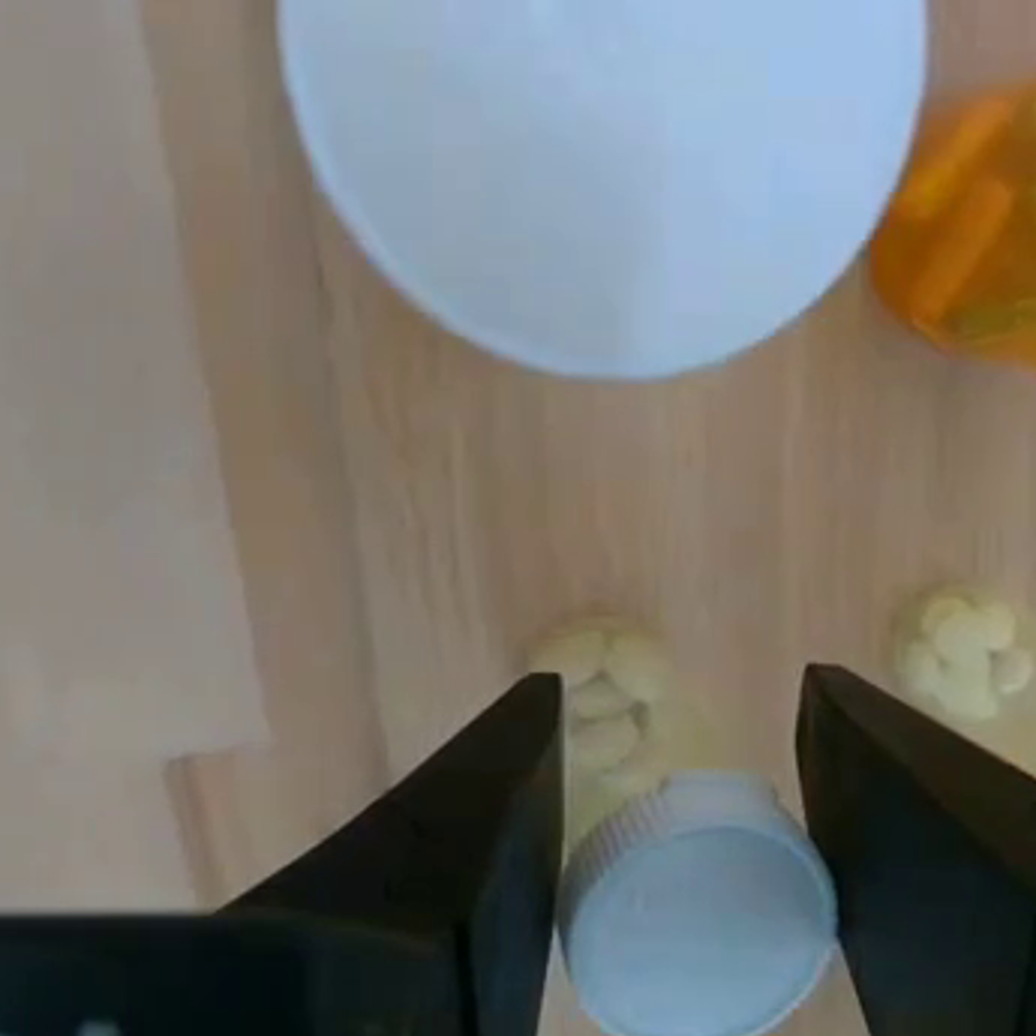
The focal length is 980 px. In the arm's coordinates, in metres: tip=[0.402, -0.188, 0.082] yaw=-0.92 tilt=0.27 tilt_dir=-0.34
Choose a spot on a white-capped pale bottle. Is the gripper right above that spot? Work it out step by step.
White-capped pale bottle: at (698, 908)
Where the gripper would land: (684, 712)
Gap right in the image ≈ -0.005 m
Gap up in the image ≈ -0.011 m
Image right, in the arm's axes = (cos(yaw), sin(yaw)) = (cos(-0.92), sin(-0.92)) = (0.606, -0.796)
Image up, in the arm's axes = (-sin(yaw), cos(yaw)) = (0.796, 0.606)
Move = gap right * image right + gap up * image up = -0.005 * (0.606, -0.796) + (-0.011) * (0.796, 0.606) = (-0.012, -0.003) m
New position = tip + move = (0.402, -0.188) + (-0.012, -0.003) = (0.390, -0.191) m
Distance to move = sqrt((-0.012)^2 + (-0.003)^2) = 0.012 m
Lined up (within 0.02 m)? 0.012 < 0.02, so yes
